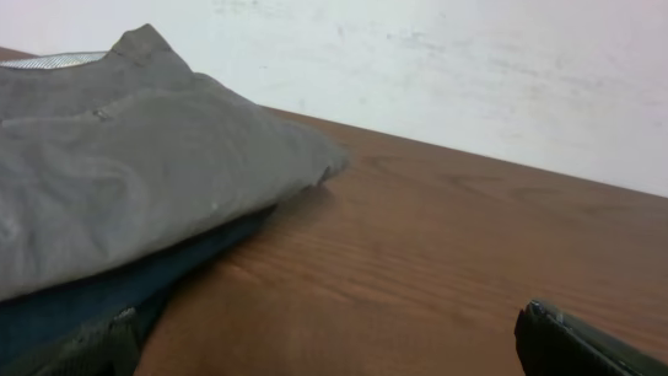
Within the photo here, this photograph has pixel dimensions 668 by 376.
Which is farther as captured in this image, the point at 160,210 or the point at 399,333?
the point at 399,333

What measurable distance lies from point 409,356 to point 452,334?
4.7cm

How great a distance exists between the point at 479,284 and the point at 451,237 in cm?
6.6

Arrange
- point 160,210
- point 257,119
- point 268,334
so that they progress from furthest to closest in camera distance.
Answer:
point 257,119
point 268,334
point 160,210

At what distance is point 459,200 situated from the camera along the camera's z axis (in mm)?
498

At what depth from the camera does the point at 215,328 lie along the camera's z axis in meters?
0.278

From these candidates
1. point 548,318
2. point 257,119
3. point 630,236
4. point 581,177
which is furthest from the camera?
point 581,177

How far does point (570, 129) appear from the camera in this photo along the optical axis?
0.598m

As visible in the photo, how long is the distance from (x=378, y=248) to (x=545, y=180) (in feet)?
1.186

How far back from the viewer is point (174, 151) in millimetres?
241

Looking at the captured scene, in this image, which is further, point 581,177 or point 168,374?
point 581,177

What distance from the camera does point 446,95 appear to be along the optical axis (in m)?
0.586

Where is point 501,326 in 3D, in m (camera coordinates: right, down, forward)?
(0.141, 0.116, 0.337)

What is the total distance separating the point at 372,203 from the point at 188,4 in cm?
38.2

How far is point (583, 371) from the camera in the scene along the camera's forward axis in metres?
0.073

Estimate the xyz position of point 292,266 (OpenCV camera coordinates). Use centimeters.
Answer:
(-3.5, 6.7, 34.4)

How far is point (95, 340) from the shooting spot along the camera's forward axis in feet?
0.253

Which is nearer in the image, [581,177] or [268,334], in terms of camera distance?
[268,334]

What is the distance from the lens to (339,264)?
1.173ft

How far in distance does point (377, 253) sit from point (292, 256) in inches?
3.25

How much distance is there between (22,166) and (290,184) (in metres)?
0.158

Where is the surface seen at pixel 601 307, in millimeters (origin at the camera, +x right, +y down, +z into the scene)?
(257, 115, 384)

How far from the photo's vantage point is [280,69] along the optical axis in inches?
23.08
